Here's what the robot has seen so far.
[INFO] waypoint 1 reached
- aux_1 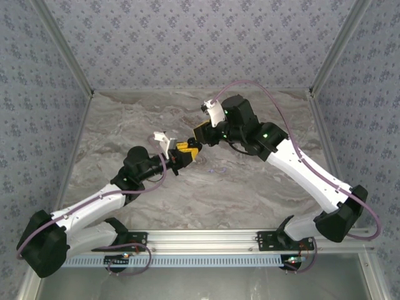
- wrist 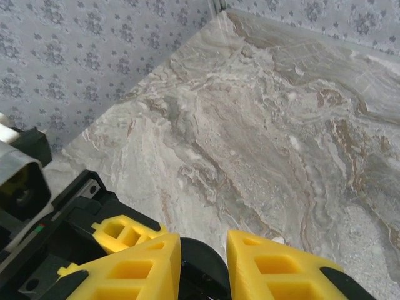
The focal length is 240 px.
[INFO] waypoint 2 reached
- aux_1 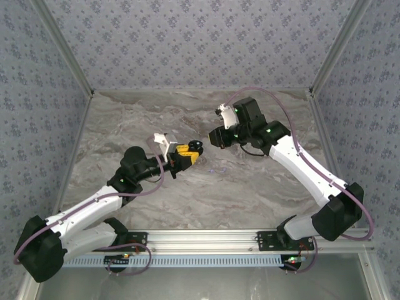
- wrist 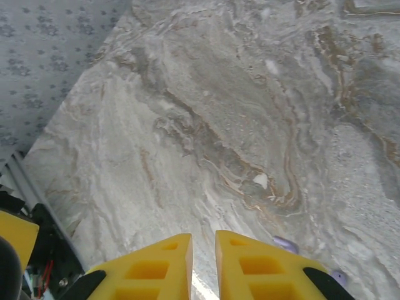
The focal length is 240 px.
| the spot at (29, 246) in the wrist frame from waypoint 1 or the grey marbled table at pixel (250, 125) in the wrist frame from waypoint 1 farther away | the grey marbled table at pixel (250, 125) in the wrist frame from waypoint 1 |
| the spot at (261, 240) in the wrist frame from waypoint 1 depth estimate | 0.08 metres |
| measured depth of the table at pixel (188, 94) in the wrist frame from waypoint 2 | 0.44 metres |
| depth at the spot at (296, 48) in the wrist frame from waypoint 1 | 0.56 metres |
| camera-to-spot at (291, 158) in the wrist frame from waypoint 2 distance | 0.33 metres |
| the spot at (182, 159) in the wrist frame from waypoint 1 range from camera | 0.50 metres |
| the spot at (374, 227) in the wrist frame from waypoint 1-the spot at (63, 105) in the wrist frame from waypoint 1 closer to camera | the spot at (374, 227) in the wrist frame from waypoint 1 |
